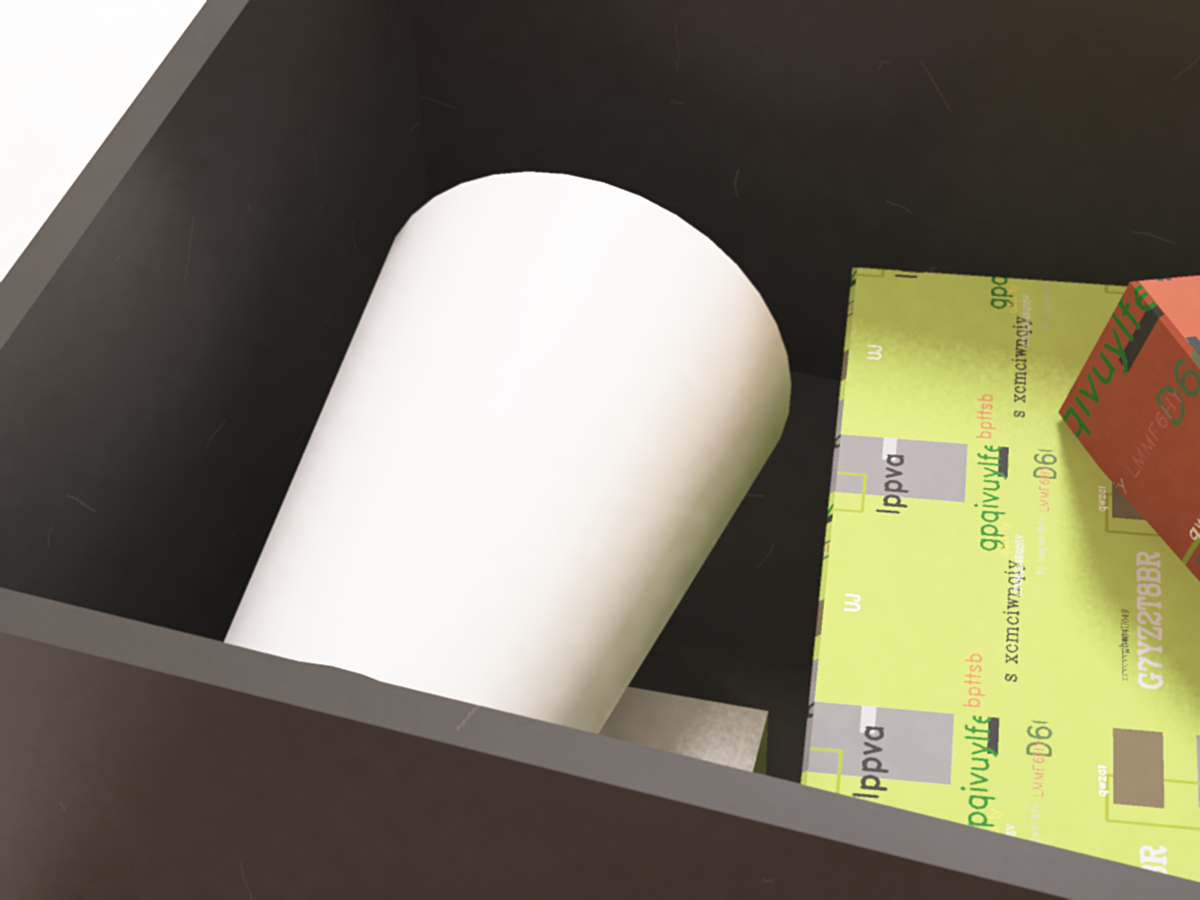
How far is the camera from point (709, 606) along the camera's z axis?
0.482 meters

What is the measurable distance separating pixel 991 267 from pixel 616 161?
0.242 feet

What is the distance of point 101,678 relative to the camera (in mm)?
327

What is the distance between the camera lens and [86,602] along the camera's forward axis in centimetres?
40.8

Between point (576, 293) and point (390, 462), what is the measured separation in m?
0.043

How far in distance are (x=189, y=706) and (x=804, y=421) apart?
215 millimetres

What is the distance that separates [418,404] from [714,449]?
5.0 centimetres

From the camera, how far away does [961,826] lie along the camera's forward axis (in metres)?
0.302

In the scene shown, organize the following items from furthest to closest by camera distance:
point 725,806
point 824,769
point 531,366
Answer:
point 531,366, point 824,769, point 725,806

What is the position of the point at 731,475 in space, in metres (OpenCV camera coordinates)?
(0.021, 0.004, 0.422)

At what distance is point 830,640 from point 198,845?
9.7cm

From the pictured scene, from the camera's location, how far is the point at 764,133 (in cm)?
48.6

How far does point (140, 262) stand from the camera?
401 millimetres

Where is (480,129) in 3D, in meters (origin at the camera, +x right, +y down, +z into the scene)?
(-0.023, -0.062, 0.508)

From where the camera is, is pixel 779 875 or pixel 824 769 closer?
pixel 779 875

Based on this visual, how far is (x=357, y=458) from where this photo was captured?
0.392 m

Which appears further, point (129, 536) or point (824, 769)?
point (129, 536)

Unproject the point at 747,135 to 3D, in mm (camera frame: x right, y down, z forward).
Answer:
(27, -58, 487)

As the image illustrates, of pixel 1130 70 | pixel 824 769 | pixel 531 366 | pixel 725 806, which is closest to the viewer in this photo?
pixel 725 806

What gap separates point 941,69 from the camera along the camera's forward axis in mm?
463

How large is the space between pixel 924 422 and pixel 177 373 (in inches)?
4.70

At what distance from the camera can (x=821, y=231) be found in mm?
498
